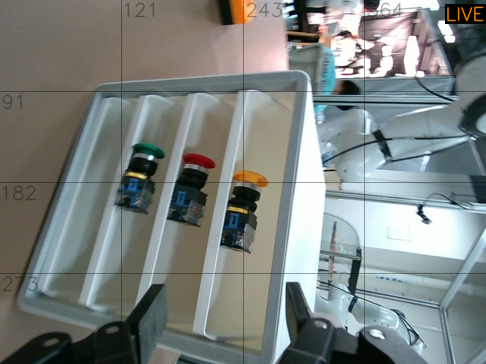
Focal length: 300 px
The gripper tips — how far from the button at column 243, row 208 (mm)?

126

